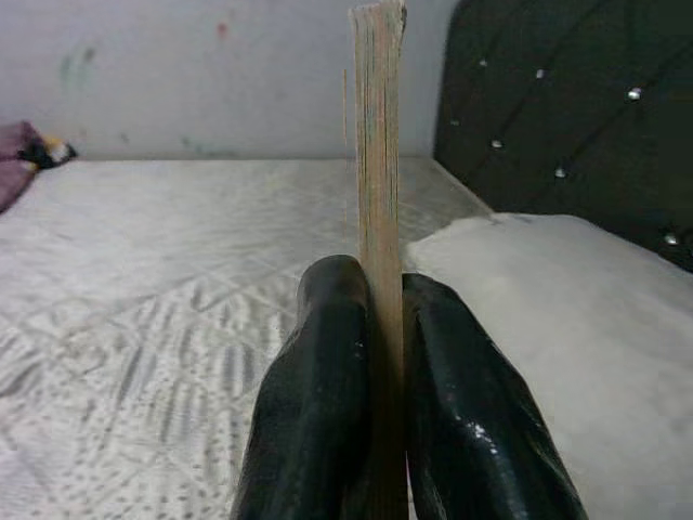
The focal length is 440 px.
Point (234,354) is how far from the camera? [m] Just the number. Answer: 0.663
How much distance separates the camera from point (170,217)? [m] Just the number. Answer: 1.066
Verify: point (441,180) has smaller depth from the camera than point (139,271). Reply YES or NO. Answer: NO.
Let me know the depth of point (145,349). [m] Just the number. Answer: 0.663
Give the depth of point (538,352) relative to the camera. [m] Just the number. Answer: 0.537
